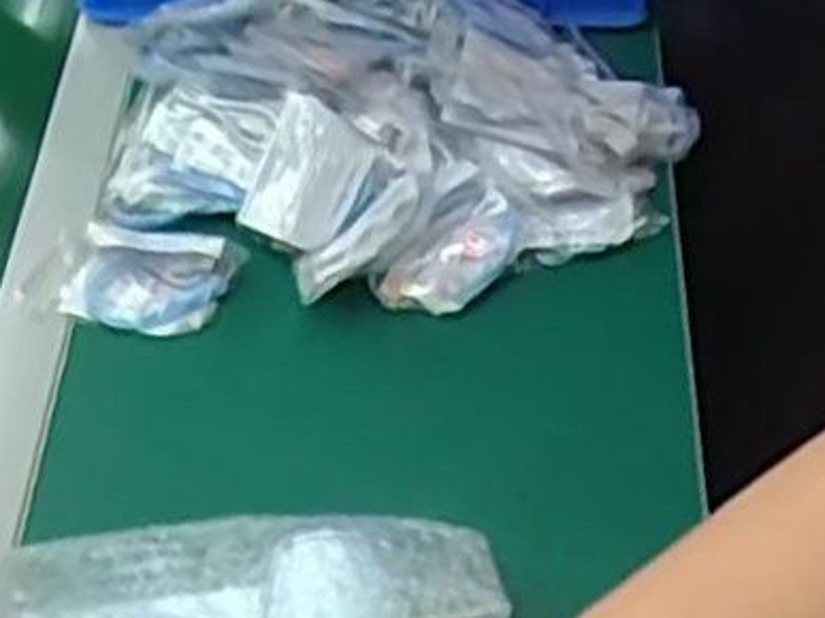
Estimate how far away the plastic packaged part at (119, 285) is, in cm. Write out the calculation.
Endpoints: (31, 271), (227, 294)
Real size ≈ 9.8 cm
Apparent size = √((227 - 31)² + (294 - 271)²) = 197 px
Focal length ≈ 1380 px
Distance from the camera = focal length · real size / apparent size = 1380 · 9.8 / 197 = 68.6 cm
